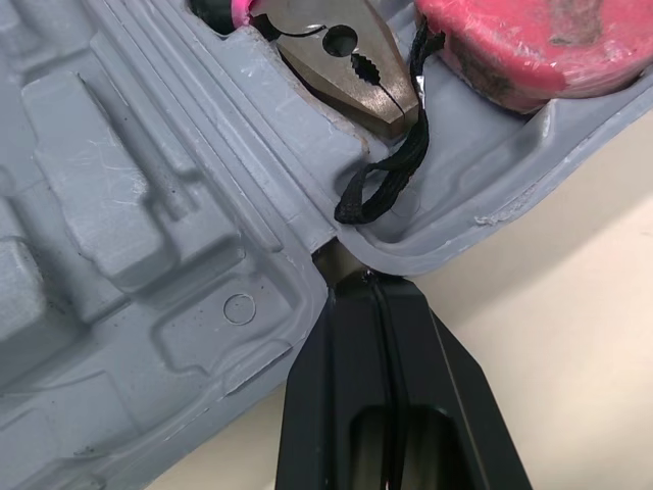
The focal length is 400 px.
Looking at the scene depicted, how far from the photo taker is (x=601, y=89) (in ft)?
0.289

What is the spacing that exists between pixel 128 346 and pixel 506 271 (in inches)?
3.78

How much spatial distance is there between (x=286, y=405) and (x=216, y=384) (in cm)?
2.7

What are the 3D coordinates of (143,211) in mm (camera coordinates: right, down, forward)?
(-47, -9, 99)

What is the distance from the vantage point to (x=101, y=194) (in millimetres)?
100

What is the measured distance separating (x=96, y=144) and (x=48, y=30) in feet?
0.163

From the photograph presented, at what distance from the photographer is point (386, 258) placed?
0.086 metres

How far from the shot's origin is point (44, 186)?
10.7cm

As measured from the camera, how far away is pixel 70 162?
0.103 m

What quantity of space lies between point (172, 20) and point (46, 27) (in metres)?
0.044

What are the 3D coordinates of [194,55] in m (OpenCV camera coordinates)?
(-0.037, -0.052, 0.108)

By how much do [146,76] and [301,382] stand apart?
91 millimetres

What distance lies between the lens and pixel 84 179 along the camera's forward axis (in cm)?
10.2

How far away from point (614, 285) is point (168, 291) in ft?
0.359

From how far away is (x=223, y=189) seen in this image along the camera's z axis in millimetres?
94

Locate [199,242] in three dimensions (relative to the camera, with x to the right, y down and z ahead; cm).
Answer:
(-3.2, -0.1, 9.7)

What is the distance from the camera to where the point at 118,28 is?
0.367ft

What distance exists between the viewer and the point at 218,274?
0.101 m
